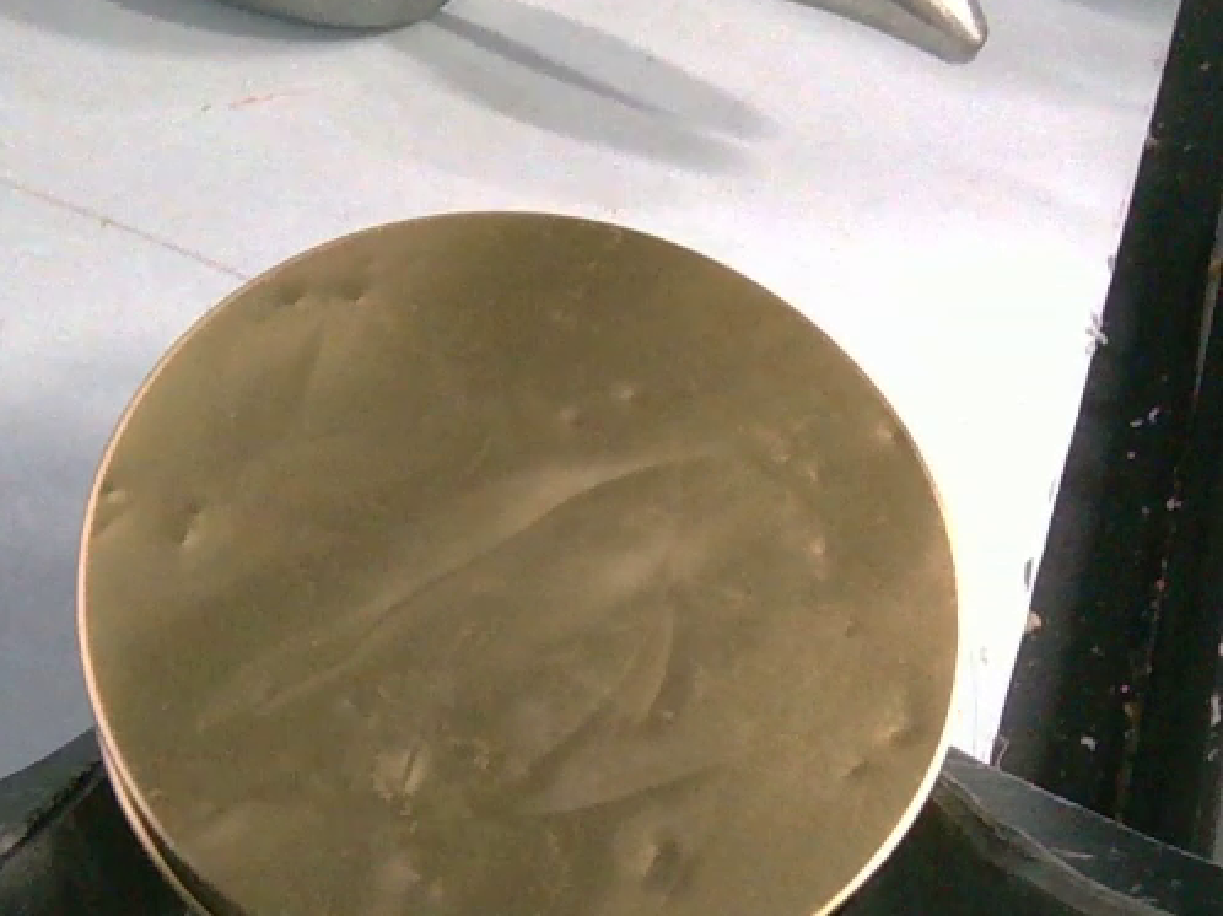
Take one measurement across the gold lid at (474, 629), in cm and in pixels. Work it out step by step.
True span ≈ 7.8 cm
Edge pixels: (82, 629), (956, 629)
Span in pixels = 956 − 82 = 874 px
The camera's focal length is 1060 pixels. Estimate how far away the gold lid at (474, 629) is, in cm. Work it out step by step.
Distance from the camera = focal length × true span ÷ span in pixels = 1060 × 7.8 ÷ 874 = 9.5 cm
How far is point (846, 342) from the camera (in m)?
0.197
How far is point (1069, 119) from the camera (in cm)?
23.3
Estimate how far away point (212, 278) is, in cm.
19.2
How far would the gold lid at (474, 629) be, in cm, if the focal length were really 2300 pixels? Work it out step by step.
Distance from the camera = focal length × true span ÷ span in pixels = 2300 × 7.8 ÷ 874 = 20.5 cm
